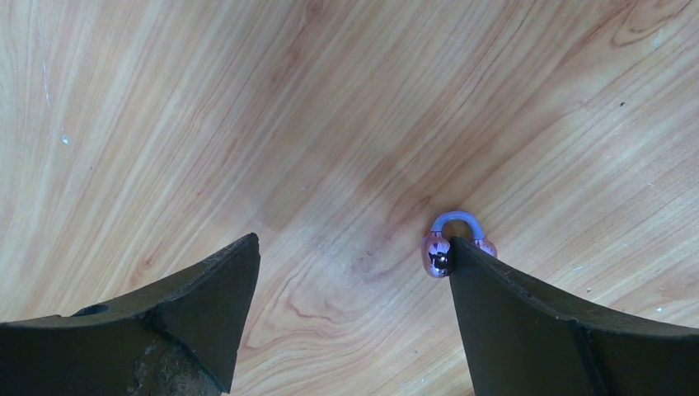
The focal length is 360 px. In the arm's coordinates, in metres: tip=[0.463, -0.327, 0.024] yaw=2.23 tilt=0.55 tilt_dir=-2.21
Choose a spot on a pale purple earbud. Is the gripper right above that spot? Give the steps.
Pale purple earbud: pixel (435, 245)
Where the gripper would land: (355, 235)
Error right in the image ≈ 0.034 m
Error up in the image ≈ 0.004 m
Image right, in the arm's axes = (cos(yaw), sin(yaw)) = (cos(2.23), sin(2.23)) = (-0.612, 0.790)
Image up, in the arm's axes = (-sin(yaw), cos(yaw)) = (-0.790, -0.612)
Move = error right · image right + error up · image up = 0.034 · (-0.612, 0.790) + 0.004 · (-0.790, -0.612) = (-0.024, 0.024) m
New position = tip + move = (0.463, -0.327) + (-0.024, 0.024) = (0.439, -0.303) m
Distance to move = √((-0.024)² + 0.024²) = 0.034 m
Lined up (within 0.02 m)? 0.034 ≥ 0.02, so no
